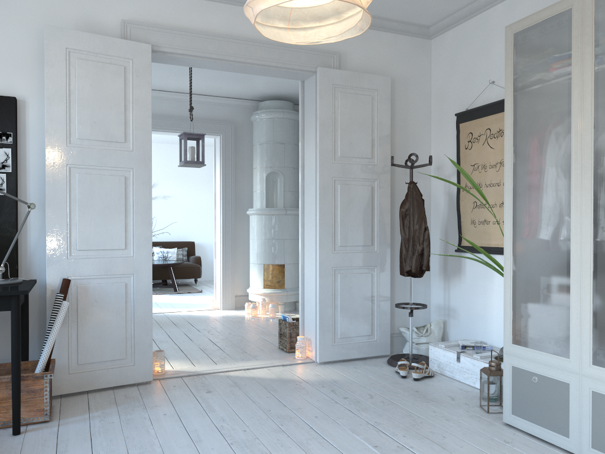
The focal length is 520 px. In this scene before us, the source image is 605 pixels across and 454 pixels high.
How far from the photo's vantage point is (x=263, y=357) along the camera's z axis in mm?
4396

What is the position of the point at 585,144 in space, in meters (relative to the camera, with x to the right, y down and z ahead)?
(1.30, -0.42, 2.41)

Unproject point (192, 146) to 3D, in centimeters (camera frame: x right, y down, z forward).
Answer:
(-108, -88, 516)

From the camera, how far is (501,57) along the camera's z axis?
387 centimetres

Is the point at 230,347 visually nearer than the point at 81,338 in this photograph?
No

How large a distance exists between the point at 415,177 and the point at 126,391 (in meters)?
2.88

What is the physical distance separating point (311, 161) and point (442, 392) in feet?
6.63

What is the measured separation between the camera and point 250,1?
1255 millimetres

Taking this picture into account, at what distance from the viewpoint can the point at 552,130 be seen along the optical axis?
5070 mm

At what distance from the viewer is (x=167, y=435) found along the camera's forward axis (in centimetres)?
272

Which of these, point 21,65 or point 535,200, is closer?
point 21,65

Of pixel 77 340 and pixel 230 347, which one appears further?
pixel 230 347

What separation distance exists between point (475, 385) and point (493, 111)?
1.99 meters

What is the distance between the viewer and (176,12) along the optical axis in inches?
148

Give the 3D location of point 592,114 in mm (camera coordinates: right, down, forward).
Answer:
(1318, -552, 2377)

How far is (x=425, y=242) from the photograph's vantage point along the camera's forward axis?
4016 mm

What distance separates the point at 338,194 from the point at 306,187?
305 millimetres

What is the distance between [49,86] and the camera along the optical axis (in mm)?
3278

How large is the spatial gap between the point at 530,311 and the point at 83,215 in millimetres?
4177

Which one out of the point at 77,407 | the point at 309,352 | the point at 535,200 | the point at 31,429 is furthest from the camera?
the point at 535,200

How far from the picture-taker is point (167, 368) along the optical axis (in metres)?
4.05

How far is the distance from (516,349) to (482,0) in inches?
104

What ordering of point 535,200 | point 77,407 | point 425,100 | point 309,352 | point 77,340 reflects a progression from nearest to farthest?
point 77,407
point 77,340
point 309,352
point 425,100
point 535,200
